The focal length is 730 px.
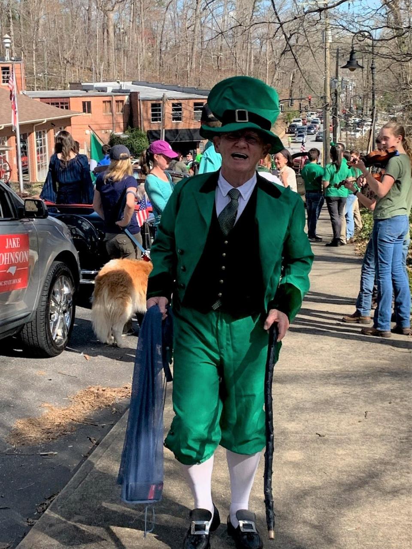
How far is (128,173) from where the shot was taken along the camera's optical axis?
737cm

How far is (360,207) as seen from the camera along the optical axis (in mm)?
20500

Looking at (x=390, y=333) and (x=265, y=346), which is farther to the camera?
(x=390, y=333)

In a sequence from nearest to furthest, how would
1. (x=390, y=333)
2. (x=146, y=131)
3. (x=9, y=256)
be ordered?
1. (x=9, y=256)
2. (x=390, y=333)
3. (x=146, y=131)

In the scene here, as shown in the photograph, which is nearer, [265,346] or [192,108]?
[265,346]

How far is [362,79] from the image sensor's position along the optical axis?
1178 inches

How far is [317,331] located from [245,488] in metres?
4.16

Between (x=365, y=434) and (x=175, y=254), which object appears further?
(x=365, y=434)

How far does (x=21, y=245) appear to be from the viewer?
6.05m

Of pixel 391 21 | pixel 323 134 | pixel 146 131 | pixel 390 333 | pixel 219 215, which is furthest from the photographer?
pixel 146 131

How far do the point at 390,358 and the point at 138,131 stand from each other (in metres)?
54.3

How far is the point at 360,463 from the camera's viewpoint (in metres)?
4.14

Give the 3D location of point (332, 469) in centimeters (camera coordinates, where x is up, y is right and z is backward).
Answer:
(-108, 71, -407)

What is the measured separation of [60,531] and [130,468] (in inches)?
21.8

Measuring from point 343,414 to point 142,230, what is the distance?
14.2 ft

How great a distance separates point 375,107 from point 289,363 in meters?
18.0

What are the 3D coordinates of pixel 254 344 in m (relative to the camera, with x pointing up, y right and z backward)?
(-0.29, 0.20, -3.07)

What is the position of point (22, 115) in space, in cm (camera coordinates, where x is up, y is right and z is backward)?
(789, -908, -3619)

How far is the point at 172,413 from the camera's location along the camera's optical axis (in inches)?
195

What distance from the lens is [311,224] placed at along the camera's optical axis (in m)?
14.8

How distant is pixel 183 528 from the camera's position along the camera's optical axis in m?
3.39

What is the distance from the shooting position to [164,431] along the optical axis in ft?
15.5

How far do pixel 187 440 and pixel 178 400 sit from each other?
0.55ft
